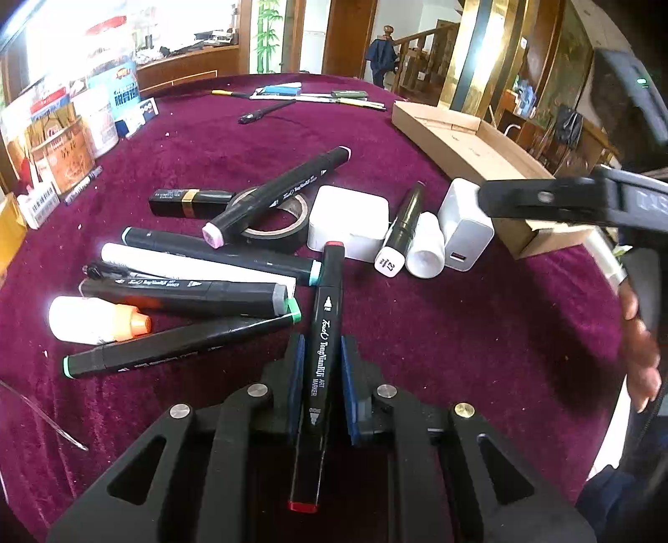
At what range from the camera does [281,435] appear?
65 millimetres

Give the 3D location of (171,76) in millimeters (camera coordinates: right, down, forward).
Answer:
(-617, -821, 695)

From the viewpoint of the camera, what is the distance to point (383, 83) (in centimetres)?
264.7

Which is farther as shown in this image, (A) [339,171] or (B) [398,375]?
(A) [339,171]

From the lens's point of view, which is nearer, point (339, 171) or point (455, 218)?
point (455, 218)

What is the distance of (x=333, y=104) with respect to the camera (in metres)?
0.39

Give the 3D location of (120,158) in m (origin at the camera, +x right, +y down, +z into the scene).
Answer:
(-0.256, -0.148, 0.230)

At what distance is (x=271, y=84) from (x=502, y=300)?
1.941 feet

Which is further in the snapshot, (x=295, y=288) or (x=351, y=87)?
(x=351, y=87)

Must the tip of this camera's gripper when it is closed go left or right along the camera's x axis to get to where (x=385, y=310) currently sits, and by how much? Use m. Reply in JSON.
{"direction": "right", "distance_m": 0.038}

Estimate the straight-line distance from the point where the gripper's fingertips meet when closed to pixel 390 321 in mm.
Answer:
42

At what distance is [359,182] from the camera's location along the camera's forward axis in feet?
0.74

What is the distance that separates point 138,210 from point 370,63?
3.39 metres

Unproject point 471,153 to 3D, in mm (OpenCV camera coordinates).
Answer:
(230, -184, 312)

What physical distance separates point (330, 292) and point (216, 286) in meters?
0.06

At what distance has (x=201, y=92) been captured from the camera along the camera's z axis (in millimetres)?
410

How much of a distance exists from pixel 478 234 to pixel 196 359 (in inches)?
7.11

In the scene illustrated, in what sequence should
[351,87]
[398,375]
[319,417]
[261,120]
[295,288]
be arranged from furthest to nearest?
[351,87] > [261,120] > [295,288] > [398,375] > [319,417]

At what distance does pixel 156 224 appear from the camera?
6.63 inches

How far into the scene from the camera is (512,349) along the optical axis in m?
0.14

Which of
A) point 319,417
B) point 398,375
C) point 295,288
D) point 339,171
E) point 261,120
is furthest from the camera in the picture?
point 261,120

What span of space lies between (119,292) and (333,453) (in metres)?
0.14

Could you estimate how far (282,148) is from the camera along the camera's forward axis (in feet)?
0.83

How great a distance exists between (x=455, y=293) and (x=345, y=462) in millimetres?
126

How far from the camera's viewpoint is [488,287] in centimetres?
16.6

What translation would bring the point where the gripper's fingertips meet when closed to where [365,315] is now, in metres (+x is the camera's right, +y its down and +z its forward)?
(0.025, -0.012, 0.012)

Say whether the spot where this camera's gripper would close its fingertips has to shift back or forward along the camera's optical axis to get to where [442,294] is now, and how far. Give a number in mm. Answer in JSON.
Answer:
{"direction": "forward", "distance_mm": 27}
